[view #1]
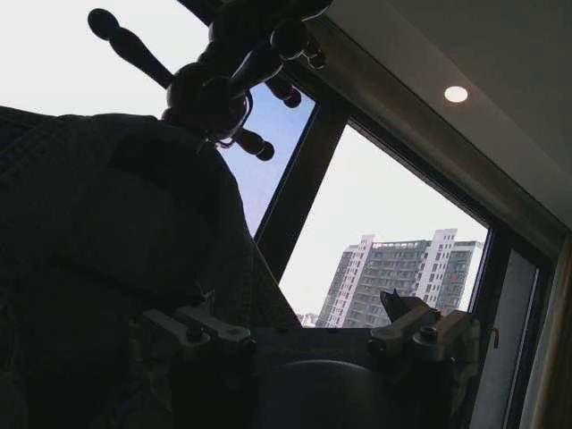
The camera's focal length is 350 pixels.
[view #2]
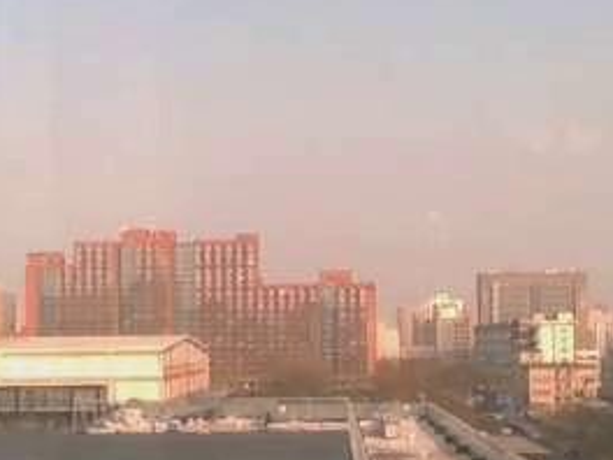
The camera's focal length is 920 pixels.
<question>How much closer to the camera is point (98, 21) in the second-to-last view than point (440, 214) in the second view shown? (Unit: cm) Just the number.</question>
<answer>103.1</answer>
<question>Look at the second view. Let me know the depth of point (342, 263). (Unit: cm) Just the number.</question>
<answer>139.3</answer>
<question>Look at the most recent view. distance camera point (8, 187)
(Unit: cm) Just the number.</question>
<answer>138.7</answer>
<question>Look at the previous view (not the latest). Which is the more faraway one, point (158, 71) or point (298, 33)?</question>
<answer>point (158, 71)</answer>
